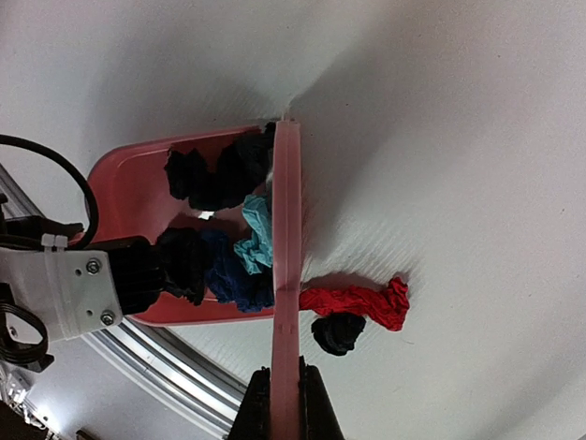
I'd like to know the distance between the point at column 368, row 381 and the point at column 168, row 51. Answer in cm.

I get 31.7 centimeters.

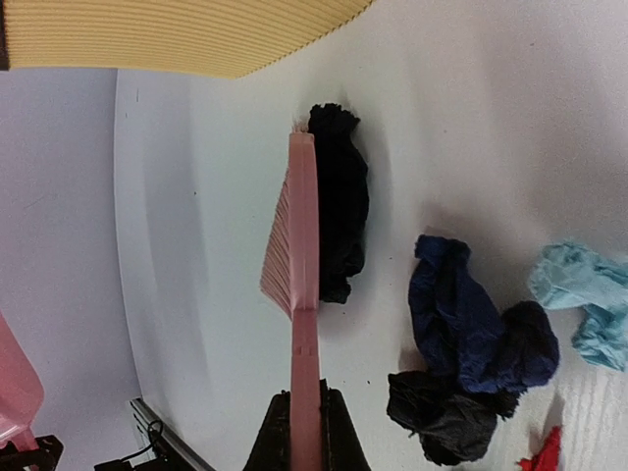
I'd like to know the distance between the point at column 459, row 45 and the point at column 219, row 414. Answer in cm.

I get 36.9 centimeters.

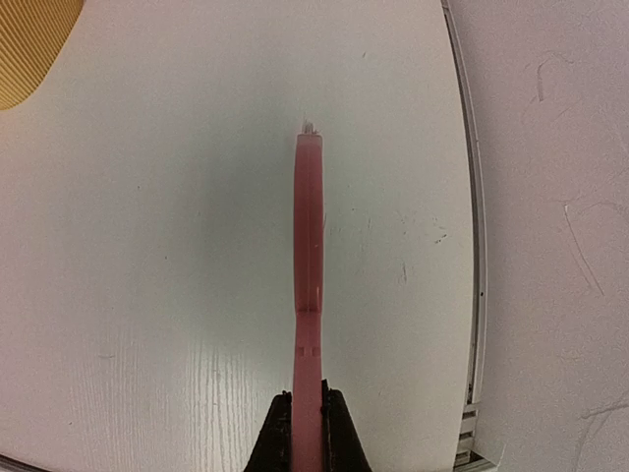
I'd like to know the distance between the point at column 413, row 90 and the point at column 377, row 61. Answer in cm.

I get 5.7 centimeters.

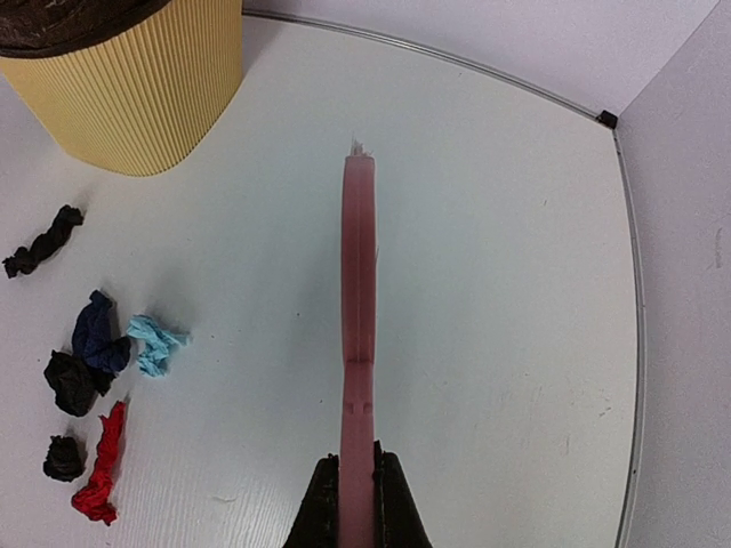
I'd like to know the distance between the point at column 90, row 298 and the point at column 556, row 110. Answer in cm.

I get 61.0 centimeters.

